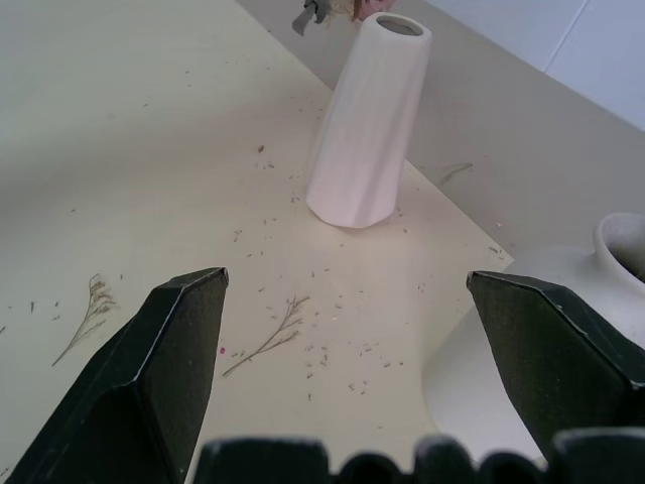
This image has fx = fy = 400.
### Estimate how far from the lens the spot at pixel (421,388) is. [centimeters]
Maybe 23.6cm.

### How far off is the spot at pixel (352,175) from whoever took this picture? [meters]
Around 0.276m.

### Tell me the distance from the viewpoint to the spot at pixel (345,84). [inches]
It's roughly 9.8in from the lens.

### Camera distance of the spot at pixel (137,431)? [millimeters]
About 60mm from the camera.

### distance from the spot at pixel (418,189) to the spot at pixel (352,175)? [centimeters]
Estimated: 10.8cm.

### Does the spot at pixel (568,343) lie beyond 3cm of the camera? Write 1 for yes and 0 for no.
1

